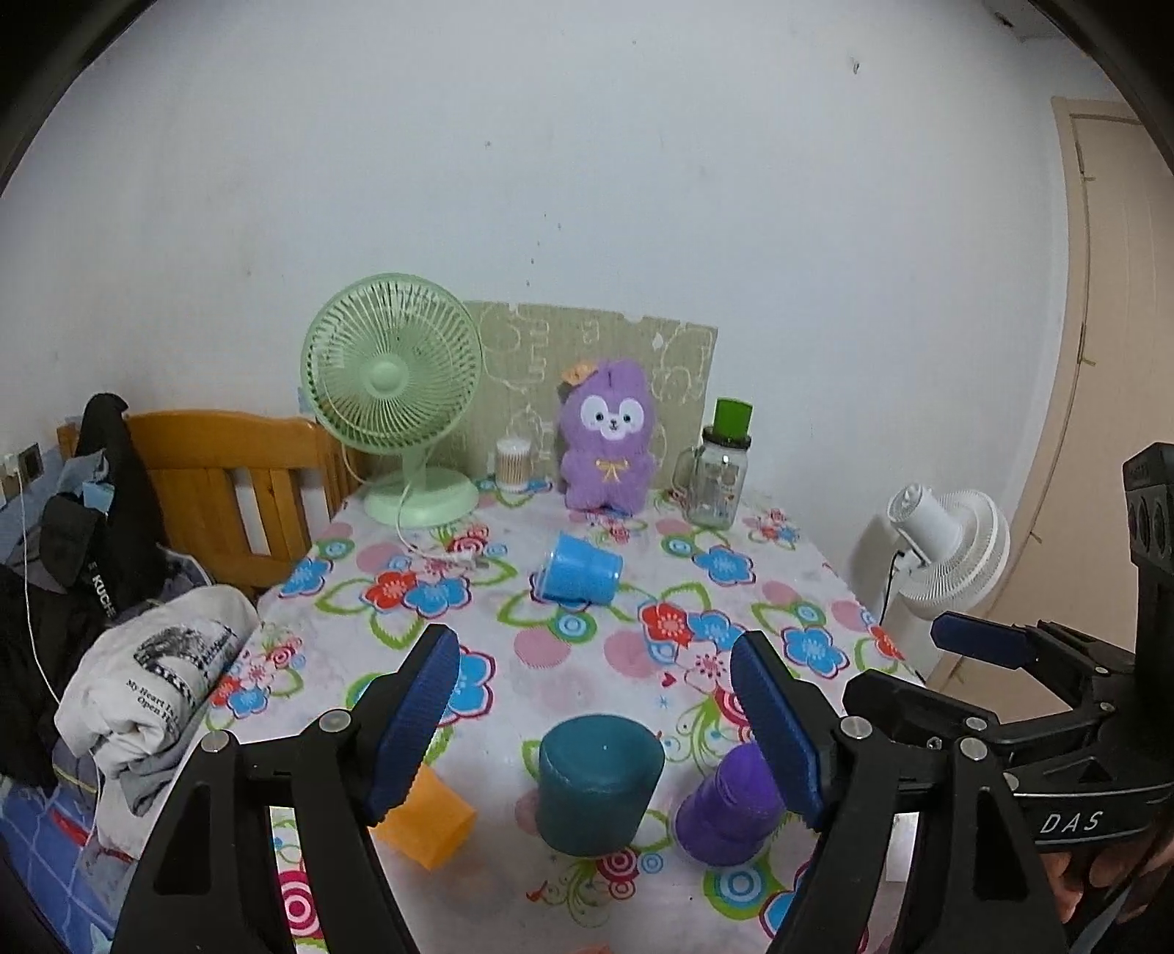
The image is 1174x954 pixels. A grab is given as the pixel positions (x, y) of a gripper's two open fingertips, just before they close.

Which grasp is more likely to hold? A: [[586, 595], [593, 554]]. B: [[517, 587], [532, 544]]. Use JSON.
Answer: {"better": "A", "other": "misses"}

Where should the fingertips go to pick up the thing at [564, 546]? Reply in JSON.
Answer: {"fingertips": [[541, 567], [626, 571]]}

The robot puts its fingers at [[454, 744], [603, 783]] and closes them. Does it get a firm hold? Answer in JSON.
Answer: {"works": false, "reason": "finger_hits_object"}

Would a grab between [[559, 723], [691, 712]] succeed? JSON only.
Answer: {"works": false, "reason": "slips"}

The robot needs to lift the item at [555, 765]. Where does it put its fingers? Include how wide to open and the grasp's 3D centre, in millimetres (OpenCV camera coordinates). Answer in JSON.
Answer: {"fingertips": [[520, 762], [673, 795]], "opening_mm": 86, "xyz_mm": [3, 146, 214]}

